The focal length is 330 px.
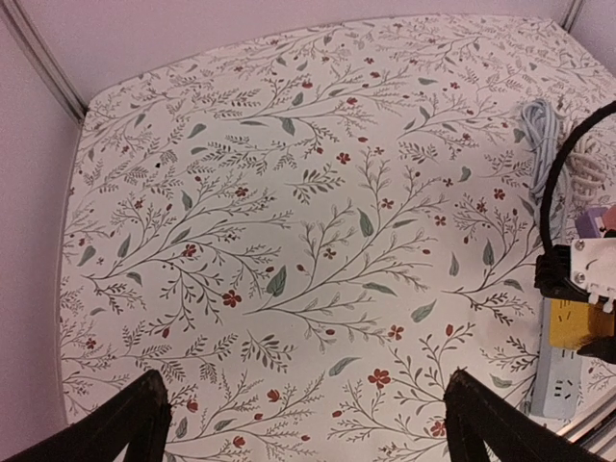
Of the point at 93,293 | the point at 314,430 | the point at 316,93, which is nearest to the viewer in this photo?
the point at 314,430

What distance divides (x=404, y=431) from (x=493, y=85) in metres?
0.506

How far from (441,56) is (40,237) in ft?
2.296

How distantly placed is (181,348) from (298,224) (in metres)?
0.179

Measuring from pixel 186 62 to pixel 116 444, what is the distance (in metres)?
0.602

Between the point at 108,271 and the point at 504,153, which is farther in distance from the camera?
the point at 504,153

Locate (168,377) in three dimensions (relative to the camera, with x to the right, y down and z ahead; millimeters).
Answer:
(-136, 152, 285)

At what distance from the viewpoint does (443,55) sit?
0.479m

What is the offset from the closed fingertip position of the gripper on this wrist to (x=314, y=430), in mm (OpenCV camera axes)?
(8, 131, 164)

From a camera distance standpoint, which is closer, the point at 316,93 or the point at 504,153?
the point at 504,153

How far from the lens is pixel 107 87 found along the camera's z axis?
1.689 ft

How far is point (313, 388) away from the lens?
275 mm

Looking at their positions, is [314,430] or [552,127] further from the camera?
[552,127]

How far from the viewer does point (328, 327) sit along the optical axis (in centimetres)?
30.0

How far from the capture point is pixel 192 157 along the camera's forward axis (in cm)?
40.9

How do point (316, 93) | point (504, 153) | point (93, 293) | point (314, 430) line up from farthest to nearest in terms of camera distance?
point (316, 93), point (504, 153), point (93, 293), point (314, 430)

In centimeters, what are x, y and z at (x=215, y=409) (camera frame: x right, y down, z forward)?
(-8.5, 17.3, 26.9)

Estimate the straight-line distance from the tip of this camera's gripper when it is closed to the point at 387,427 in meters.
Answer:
0.218

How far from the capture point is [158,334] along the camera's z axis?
306 millimetres

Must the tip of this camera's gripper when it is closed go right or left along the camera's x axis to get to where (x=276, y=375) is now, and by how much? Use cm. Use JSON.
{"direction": "left", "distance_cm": 2.7}

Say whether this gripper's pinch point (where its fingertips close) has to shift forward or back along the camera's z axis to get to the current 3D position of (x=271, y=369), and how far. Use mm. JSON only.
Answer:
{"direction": "forward", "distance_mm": 193}

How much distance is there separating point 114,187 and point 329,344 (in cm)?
34.7

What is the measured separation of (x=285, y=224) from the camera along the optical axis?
0.353 m

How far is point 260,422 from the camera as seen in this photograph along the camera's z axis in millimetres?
263

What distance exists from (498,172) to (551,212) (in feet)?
0.291

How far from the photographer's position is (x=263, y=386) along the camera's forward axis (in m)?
0.278

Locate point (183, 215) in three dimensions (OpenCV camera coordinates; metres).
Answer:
(-0.143, -0.013, 0.370)
